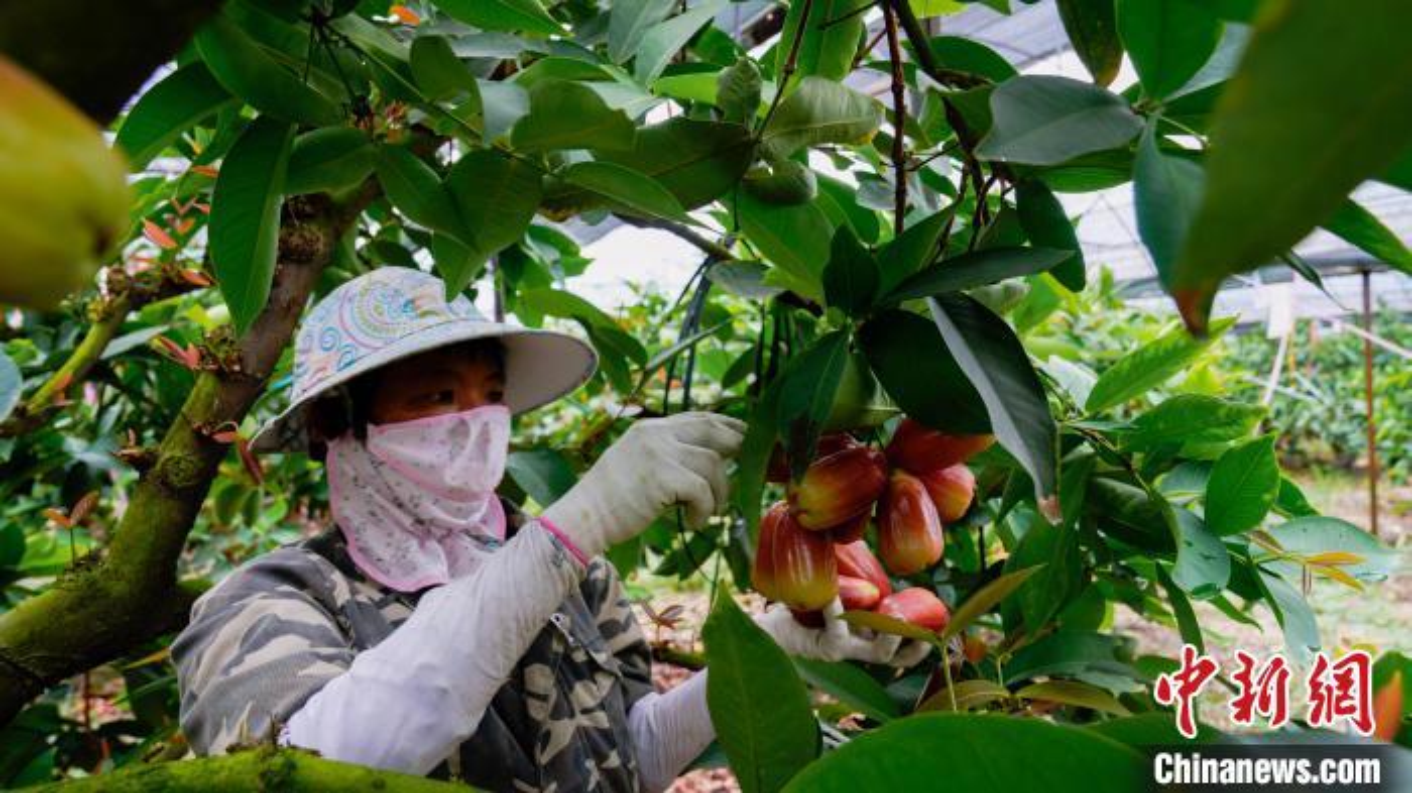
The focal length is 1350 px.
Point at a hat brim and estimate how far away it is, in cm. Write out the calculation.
Pixel: (521, 374)
Opposite edges: (251, 442), (585, 346)
Size in the image = √((585 − 251)² + (442 − 346)²) = 348 px
Physical size ≈ 36.5 cm
Distance from the camera = focal length × physical size / size in the image = 1350 × 36.5 / 348 = 141.6 cm
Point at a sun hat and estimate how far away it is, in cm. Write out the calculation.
Pixel: (404, 331)
Opposite edges: (295, 352), (585, 344)
Size in the image = √((585 − 295)² + (352 − 344)²) = 290 px
Physical size ≈ 27.2 cm
Distance from the camera = focal length × physical size / size in the image = 1350 × 27.2 / 290 = 126.6 cm
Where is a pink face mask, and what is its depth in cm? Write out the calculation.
Pixel: (422, 495)
Opposite edges: (351, 555), (509, 420)
Size in the image = √((509 − 351)² + (555 − 420)²) = 208 px
Physical size ≈ 19.4 cm
Distance from the camera = focal length × physical size / size in the image = 1350 × 19.4 / 208 = 125.9 cm
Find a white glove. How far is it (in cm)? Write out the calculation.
Pixel: (650, 479)
Opposite edges: (559, 529), (743, 426)
Size in the image = √((743 − 559)² + (529 − 426)²) = 211 px
Physical size ≈ 17.5 cm
Distance from the camera = focal length × physical size / size in the image = 1350 × 17.5 / 211 = 112.0 cm
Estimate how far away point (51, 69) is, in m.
0.44
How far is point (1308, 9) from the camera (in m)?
0.43
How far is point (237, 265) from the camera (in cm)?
79.6
